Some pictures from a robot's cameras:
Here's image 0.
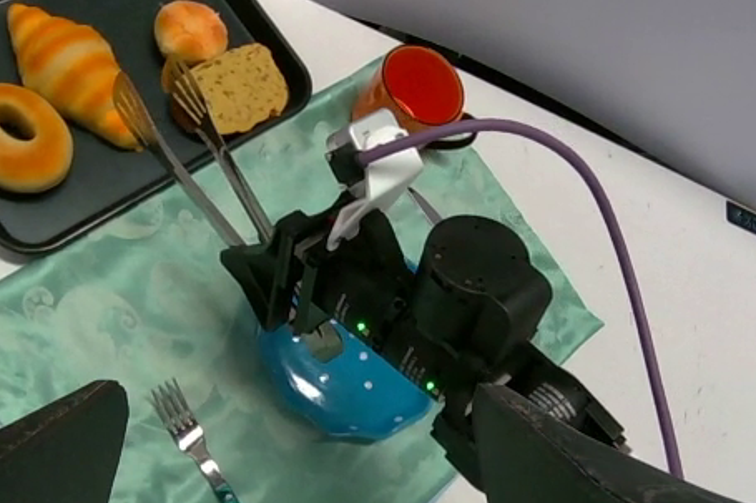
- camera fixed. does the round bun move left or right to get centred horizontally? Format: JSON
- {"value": "right"}
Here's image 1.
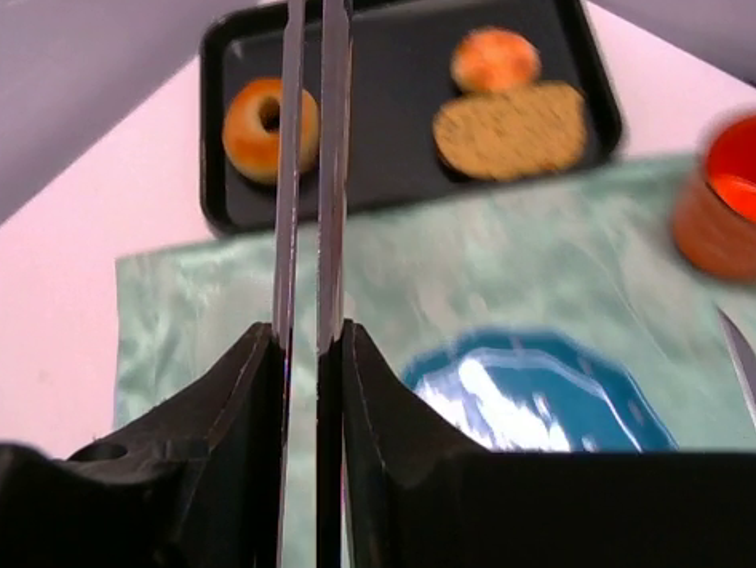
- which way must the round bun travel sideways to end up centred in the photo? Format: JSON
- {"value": "left"}
